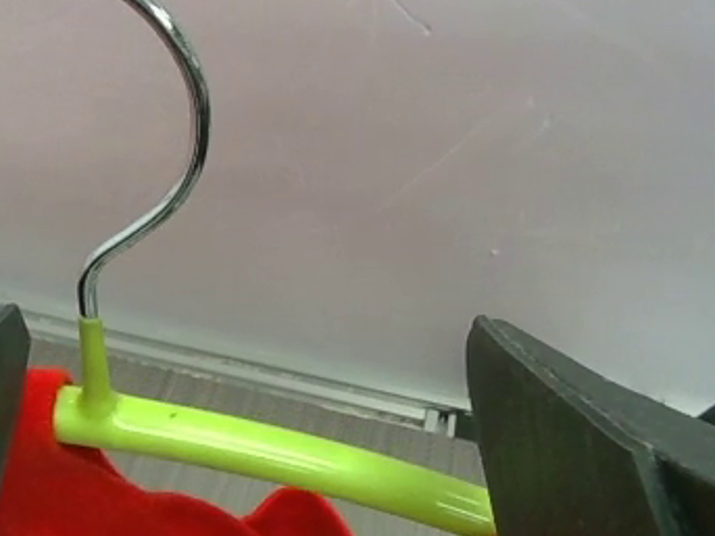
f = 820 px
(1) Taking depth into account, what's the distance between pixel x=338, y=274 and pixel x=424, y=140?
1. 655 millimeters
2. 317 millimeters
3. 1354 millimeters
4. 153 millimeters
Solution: 4. 153 millimeters
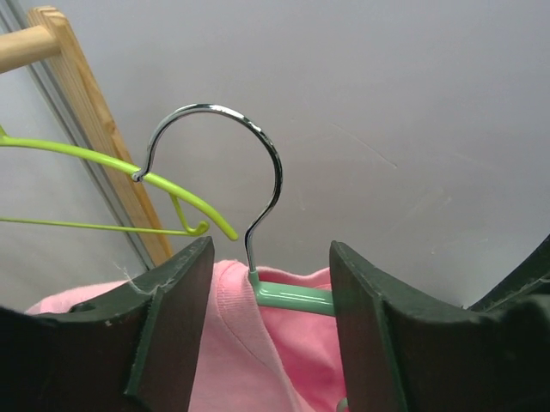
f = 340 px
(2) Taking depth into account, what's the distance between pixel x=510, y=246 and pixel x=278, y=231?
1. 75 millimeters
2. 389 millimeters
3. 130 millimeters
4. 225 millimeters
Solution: 2. 389 millimeters
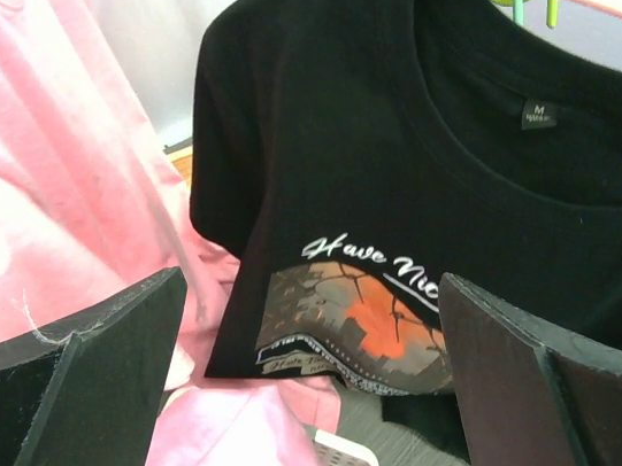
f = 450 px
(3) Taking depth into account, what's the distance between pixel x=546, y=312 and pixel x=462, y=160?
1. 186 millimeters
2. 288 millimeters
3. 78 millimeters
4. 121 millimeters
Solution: 4. 121 millimeters
